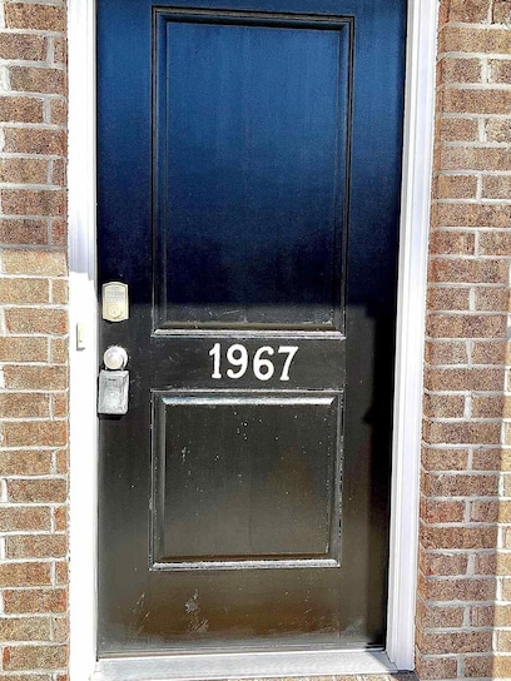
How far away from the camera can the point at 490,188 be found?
2.32m

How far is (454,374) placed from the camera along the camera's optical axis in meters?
2.37

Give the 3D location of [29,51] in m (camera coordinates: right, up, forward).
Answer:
(-0.65, 0.83, 2.18)

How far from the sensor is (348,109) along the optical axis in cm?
244

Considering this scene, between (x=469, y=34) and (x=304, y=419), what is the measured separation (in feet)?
4.27

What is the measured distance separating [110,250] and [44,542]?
3.04 ft

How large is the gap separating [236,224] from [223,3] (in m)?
0.68

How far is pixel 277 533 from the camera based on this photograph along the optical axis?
2.54m

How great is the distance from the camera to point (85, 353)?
2388 millimetres

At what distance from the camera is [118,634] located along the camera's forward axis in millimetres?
2529

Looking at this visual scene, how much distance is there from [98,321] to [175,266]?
0.30 meters

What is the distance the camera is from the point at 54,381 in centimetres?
228

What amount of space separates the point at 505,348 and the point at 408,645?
105cm

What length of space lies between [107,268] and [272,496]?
93 cm

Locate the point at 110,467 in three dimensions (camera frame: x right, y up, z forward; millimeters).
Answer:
(-472, -416, 2475)

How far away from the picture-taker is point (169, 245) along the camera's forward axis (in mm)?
2424

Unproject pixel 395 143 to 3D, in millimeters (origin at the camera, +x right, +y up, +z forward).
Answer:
(455, 642, 2456)

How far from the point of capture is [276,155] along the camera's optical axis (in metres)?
2.43
